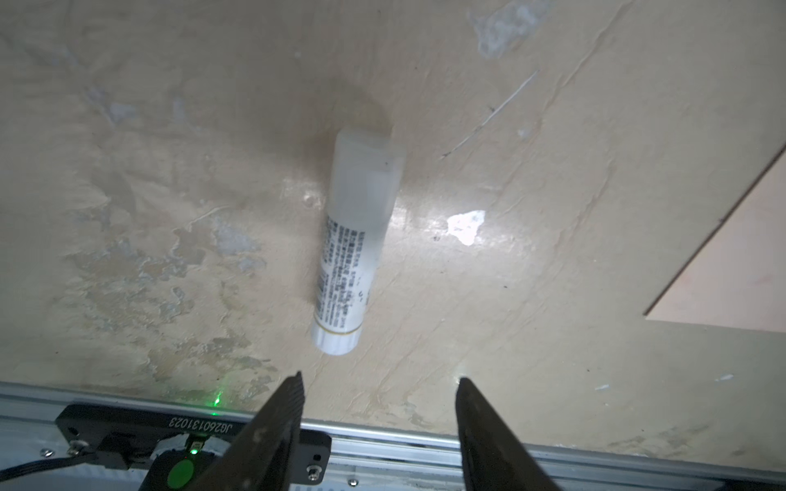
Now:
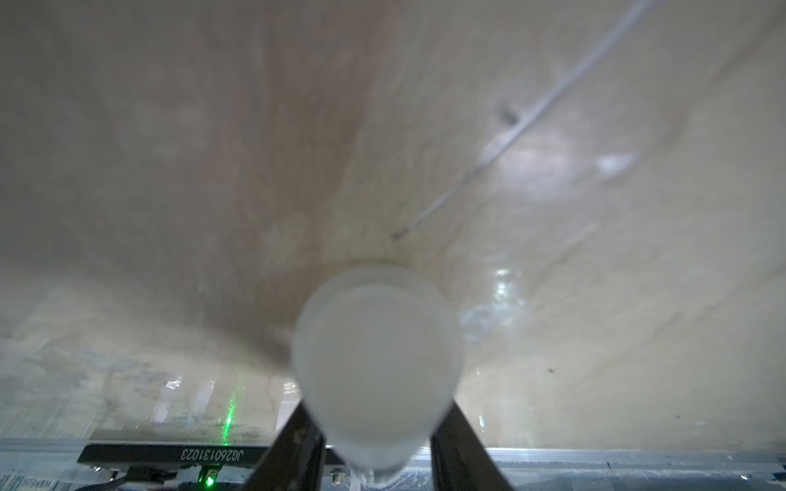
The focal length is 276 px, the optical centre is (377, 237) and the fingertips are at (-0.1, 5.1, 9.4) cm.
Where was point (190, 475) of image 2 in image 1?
[176, 442]
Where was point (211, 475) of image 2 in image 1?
[195, 447]
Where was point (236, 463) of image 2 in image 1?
[223, 435]
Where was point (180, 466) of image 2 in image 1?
[163, 436]
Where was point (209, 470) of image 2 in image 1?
[194, 442]
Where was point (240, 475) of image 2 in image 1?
[224, 447]
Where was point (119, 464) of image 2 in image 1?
[98, 424]
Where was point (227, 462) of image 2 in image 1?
[215, 434]
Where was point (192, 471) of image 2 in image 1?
[178, 439]
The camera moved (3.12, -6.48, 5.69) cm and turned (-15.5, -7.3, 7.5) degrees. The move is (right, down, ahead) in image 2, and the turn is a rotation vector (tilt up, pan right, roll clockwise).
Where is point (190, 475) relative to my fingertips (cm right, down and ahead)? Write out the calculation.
Same point in image 1: (176, 442)
Lens distortion: small
With the camera's turn undone = (176, 442) rotated by (15.5, 7.3, -7.5) degrees = (267, 351)
Parallax in y = 351 − 475 = -124 px
Pixels from centre = 351 − 237 = 114 px
Depth = (focal length × move down − pixels from centre × move ahead) ÷ parallax = (276 × (-6.48) − 114 × 5.69) ÷ (-124) = (-1788.48 − 648.66) ÷ (-124) = -2437.14 ÷ (-124) = 19.7 cm
Right of the camera ≈ -13.3 cm
Down from the camera ≈ 15.9 cm
Offset = (right, down, depth) − fingertips = (-13.3, 15.9, 19.7) − (-0.1, 5.1, 9.4) = (-13.2, 10.8, 10.3) cm
If I closed now, would that point be between the fingertips? no
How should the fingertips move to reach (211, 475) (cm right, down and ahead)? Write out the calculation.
Same point in image 1: (195, 447)
Lens distortion: small
With the camera's turn undone = (195, 447) rotated by (15.5, 7.3, -7.5) degrees = (282, 354)
Parallax in y = 354 − 475 = -121 px
Pixels from centre = 354 − 237 = 117 px
Depth = (focal length × move down − pixels from centre × move ahead) ÷ parallax = (276 × (-6.48) − 117 × 5.69) ÷ (-121) = (-1788.48 − 665.73) ÷ (-121) = -2454.21 ÷ (-121) = 20.3 cm
Right of the camera ≈ -12.2 cm
Down from the camera ≈ 16.5 cm
Offset = (right, down, depth) − fingertips = (-12.2, 16.5, 20.3) − (-0.1, 5.1, 9.4) = (-12.1, 11.4, 10.9) cm
If I closed now, would that point be between the fingertips? no
